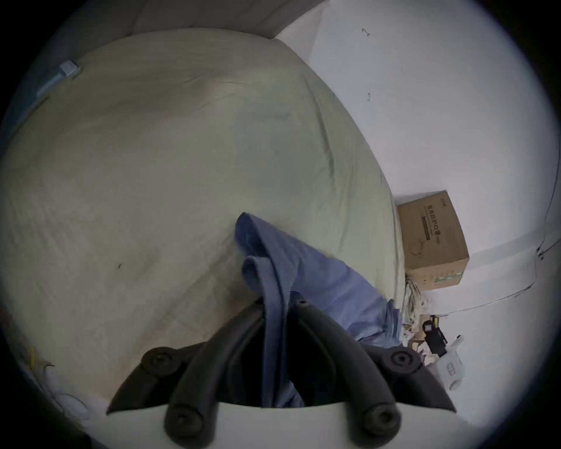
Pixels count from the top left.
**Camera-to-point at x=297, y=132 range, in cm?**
26.3cm

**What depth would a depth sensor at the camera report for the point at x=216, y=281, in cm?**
11.8cm

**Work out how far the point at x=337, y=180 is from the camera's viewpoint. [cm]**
32.9cm

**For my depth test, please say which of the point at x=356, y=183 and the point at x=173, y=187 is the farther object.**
The point at x=356, y=183

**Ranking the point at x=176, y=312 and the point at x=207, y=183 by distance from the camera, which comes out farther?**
The point at x=207, y=183

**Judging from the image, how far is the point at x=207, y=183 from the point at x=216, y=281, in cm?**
8.2cm

